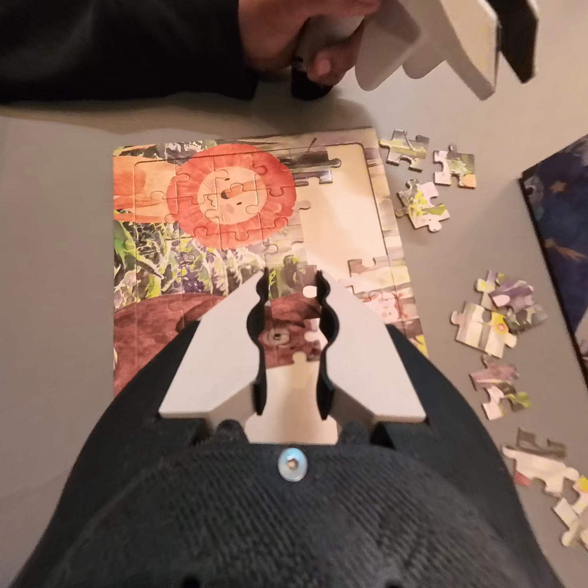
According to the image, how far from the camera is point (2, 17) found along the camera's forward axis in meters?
0.168

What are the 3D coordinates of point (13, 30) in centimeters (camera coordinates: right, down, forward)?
(-19.7, -18.5, 17.3)

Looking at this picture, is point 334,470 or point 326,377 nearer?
point 334,470

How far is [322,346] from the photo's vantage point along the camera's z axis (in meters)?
0.175

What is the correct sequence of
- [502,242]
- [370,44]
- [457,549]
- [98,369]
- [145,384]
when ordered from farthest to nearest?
1. [502,242]
2. [98,369]
3. [370,44]
4. [145,384]
5. [457,549]

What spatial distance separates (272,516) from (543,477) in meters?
0.222

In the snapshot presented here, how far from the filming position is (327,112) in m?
0.216

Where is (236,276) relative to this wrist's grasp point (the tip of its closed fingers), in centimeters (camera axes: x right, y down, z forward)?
(-4.3, 0.1, 3.1)

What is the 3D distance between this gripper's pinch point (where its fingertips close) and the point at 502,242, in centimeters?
17.5

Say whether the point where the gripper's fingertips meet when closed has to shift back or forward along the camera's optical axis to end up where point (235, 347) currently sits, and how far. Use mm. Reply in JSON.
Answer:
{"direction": "back", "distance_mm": 70}

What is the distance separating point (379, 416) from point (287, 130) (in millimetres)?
228

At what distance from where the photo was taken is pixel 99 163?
19.9 centimetres

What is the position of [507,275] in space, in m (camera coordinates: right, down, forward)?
(0.165, -0.014, 0.191)

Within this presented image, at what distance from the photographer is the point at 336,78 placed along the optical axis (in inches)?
7.48

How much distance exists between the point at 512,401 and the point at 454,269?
100 mm

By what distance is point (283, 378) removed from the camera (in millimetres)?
170

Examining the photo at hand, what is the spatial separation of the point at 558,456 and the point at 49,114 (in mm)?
462

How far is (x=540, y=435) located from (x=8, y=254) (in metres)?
0.398

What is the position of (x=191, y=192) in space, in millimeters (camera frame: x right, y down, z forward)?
(-82, -81, 197)

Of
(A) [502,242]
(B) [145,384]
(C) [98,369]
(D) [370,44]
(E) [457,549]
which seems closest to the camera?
(E) [457,549]

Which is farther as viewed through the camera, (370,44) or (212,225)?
(212,225)

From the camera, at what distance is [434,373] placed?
74 mm

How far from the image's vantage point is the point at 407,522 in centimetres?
4.3

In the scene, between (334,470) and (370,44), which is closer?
(334,470)

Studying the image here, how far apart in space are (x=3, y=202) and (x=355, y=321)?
27.6 cm

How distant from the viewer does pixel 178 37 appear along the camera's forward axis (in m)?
0.174

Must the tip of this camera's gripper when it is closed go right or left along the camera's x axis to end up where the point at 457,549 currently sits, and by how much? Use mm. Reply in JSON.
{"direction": "right", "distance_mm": 26}
